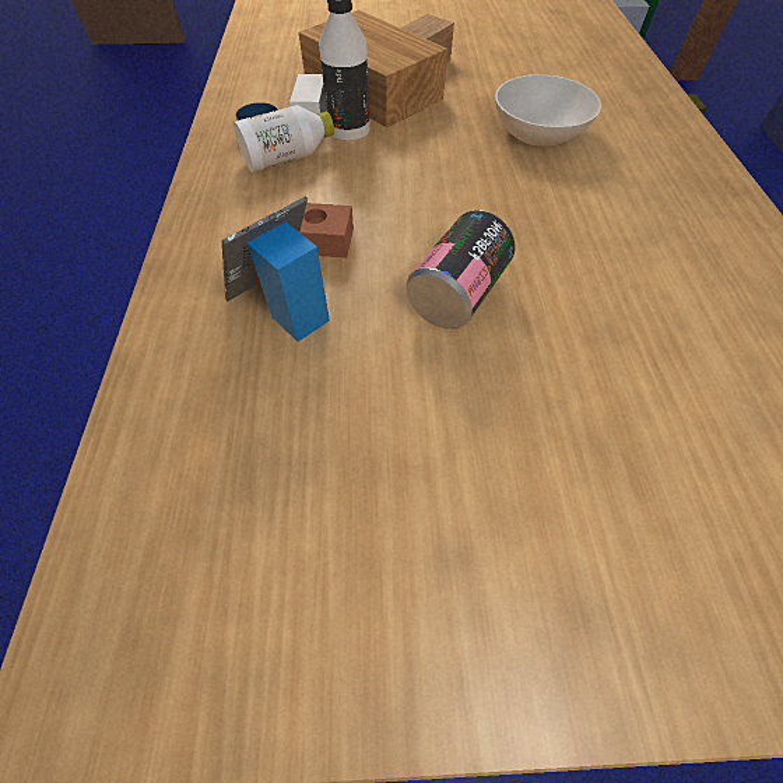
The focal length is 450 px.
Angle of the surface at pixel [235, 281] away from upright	28 deg
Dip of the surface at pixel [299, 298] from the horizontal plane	90 deg
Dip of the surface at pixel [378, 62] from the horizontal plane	1 deg
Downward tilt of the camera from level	58 deg
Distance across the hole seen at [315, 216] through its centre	3 centimeters
